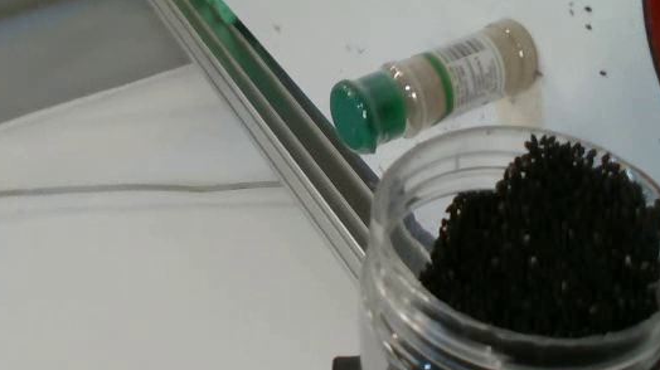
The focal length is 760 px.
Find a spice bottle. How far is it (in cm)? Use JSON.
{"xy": [387, 105], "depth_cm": 35.9}
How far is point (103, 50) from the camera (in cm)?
107.0
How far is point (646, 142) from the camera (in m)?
0.35
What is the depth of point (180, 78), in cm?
103.4
